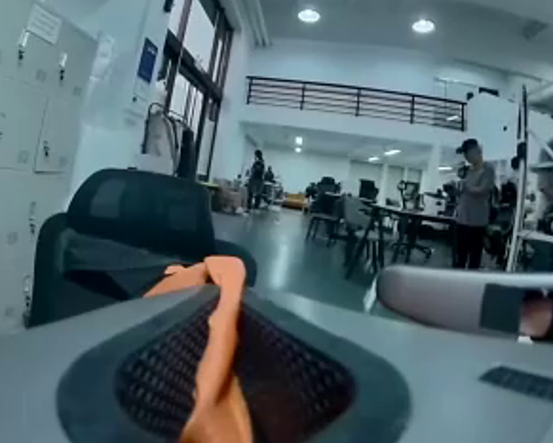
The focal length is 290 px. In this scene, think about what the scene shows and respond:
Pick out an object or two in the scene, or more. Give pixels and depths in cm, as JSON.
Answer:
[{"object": "chair", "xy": [122, 234], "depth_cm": 60.0}]

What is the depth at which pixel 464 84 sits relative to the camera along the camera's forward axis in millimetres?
5043

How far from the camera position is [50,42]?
3.289ft

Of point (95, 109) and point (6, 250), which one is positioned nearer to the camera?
point (6, 250)

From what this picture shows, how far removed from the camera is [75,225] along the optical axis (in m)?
0.57

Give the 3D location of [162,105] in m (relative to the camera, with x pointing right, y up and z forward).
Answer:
(-1.566, 1.570, 3.522)

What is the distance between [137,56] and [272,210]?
3.89 m

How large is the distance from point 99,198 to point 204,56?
504.2 centimetres

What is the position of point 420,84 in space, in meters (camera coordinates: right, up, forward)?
(2.944, 2.522, 5.059)

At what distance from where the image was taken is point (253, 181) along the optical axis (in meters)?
5.40

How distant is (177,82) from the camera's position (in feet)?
12.85

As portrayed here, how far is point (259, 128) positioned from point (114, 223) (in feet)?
16.68

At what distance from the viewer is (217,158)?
5.16 meters

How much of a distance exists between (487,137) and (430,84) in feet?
5.44

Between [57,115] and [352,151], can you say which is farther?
[352,151]

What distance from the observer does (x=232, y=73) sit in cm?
490.9

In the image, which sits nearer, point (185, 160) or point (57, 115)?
point (57, 115)

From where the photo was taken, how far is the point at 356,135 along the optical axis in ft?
17.36
